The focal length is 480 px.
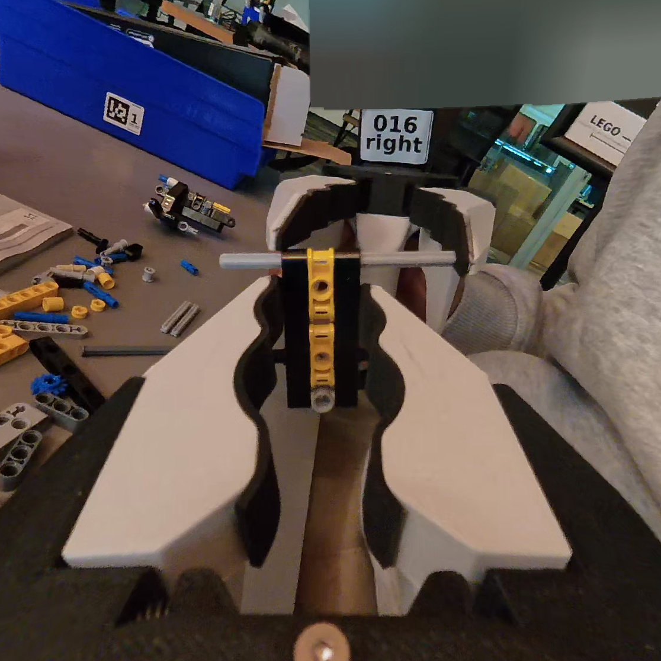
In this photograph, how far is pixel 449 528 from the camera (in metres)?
0.067

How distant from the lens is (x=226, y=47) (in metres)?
0.516

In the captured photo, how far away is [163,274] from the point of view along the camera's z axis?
337 millimetres

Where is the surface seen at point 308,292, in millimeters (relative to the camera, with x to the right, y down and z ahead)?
(-7, -12, 147)

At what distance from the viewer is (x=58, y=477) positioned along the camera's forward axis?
0.241 ft

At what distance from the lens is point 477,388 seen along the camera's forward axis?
0.302 ft

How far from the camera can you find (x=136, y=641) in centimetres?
5.1

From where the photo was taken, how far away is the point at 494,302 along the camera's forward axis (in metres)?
0.310

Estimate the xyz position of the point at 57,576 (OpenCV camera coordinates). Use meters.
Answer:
(-0.035, 0.031, 0.061)

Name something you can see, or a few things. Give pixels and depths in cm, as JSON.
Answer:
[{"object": "grey axle", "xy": [401, 257], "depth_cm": 14.4}, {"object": "small lego assembly", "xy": [320, 333], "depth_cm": 14.9}, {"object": "blue bin", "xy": [130, 93], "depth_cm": 49.6}]

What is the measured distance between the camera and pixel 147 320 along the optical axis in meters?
0.287
